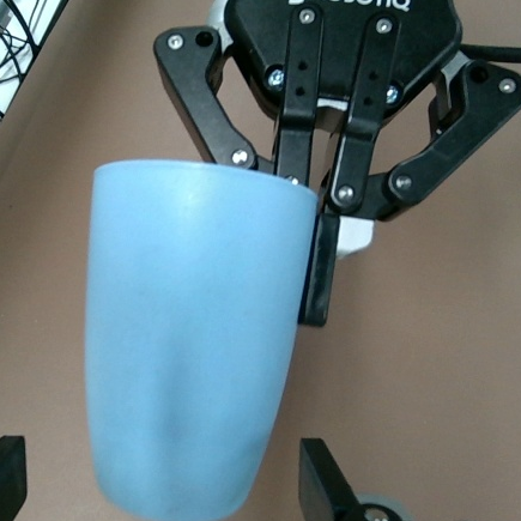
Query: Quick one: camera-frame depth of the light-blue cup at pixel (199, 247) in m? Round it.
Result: 0.13 meters
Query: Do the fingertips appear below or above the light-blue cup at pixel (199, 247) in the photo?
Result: below
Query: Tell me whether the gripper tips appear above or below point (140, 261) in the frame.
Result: below
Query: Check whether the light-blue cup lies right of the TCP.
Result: yes
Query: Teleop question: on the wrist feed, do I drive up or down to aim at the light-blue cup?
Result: up
